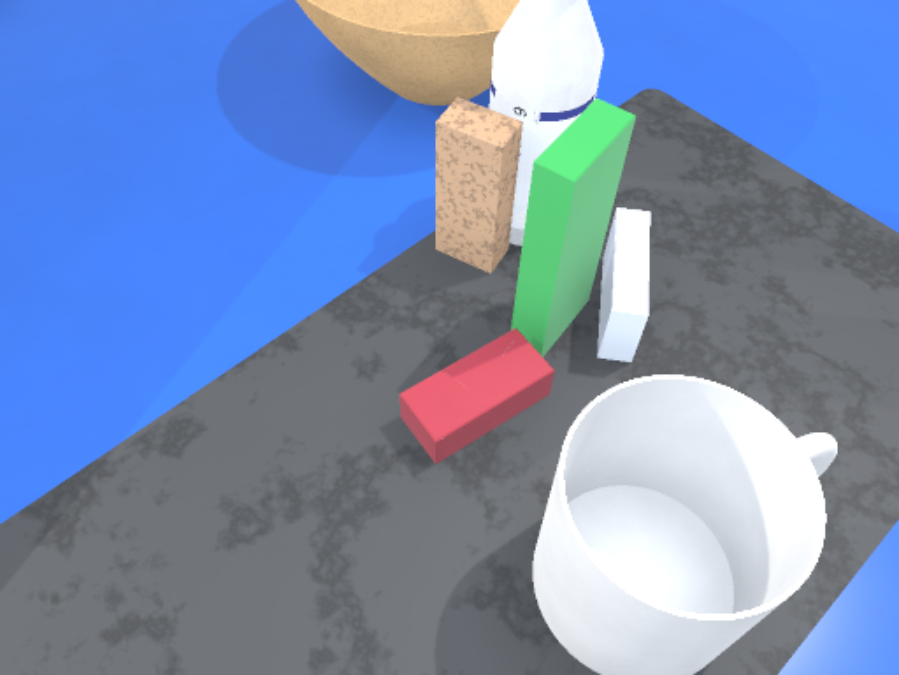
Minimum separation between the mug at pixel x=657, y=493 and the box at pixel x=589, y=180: 8.0 cm
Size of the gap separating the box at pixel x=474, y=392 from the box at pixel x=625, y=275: 3.8 cm
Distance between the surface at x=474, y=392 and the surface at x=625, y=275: 10.6 cm
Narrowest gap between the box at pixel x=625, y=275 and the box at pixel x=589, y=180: 0.7 cm
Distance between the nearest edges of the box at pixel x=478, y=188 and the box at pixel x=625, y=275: 6.0 cm
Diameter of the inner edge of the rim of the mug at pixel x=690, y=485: 9.5 cm
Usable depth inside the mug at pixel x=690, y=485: 10.1 cm
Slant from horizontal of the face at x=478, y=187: 90 deg
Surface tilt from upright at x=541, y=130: 0 deg
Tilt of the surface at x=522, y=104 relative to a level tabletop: 90 deg
